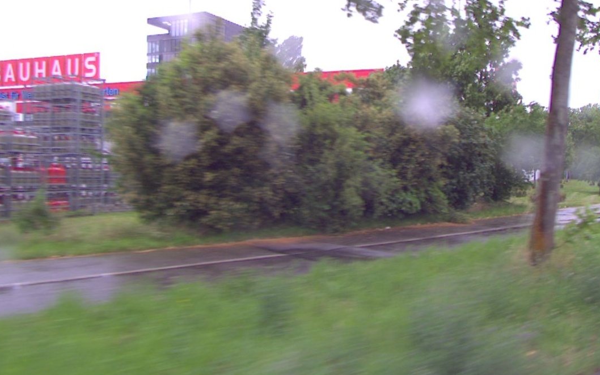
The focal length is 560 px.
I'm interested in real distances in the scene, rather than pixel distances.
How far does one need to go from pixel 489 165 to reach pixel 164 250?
39.4 ft

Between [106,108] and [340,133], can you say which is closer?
[106,108]

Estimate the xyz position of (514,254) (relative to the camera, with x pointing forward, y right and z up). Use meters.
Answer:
(7.05, 2.74, -0.82)

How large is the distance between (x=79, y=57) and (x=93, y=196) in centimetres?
4562

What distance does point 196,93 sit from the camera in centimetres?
1144

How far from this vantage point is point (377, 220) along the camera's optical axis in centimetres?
1438

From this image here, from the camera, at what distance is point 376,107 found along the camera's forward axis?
15314 mm

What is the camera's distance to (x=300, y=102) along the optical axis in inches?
660

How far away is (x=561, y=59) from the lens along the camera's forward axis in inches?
272

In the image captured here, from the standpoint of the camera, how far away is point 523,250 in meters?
7.10

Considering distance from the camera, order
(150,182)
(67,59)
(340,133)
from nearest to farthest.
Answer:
(150,182), (340,133), (67,59)

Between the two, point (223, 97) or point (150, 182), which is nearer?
point (223, 97)

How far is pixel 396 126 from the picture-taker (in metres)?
15.3

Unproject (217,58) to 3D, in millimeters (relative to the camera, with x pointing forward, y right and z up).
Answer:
(12573, -1816, 2752)

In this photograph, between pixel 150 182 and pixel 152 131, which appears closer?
pixel 152 131

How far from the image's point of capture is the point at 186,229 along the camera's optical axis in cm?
1112

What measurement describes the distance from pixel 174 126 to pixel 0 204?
8.54 m

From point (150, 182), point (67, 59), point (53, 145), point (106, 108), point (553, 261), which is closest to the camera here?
point (553, 261)

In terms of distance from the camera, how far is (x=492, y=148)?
61.2 ft

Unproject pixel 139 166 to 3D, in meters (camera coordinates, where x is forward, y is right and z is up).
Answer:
(11.53, -3.20, 0.41)

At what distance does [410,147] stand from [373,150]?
3.19 feet

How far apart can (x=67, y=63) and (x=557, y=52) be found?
60.3 m

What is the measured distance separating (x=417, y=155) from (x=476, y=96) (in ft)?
45.1
